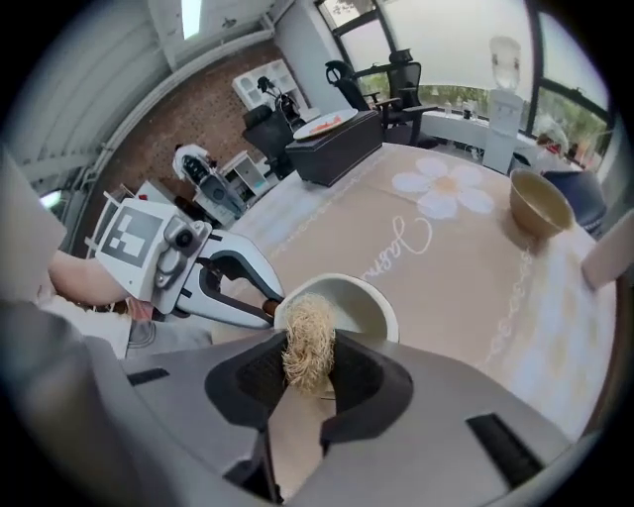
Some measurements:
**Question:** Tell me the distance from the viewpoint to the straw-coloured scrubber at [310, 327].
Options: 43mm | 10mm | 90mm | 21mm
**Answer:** 90mm

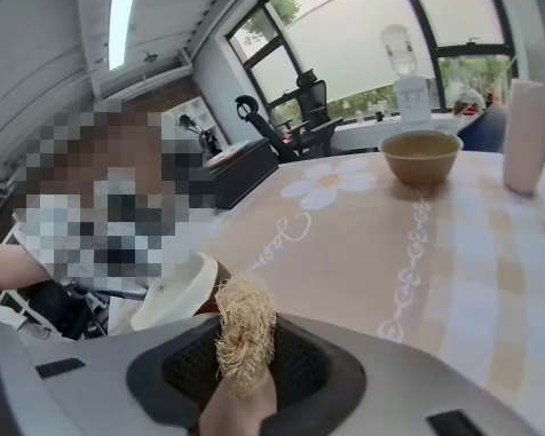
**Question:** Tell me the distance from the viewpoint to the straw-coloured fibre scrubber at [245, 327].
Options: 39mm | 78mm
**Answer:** 78mm

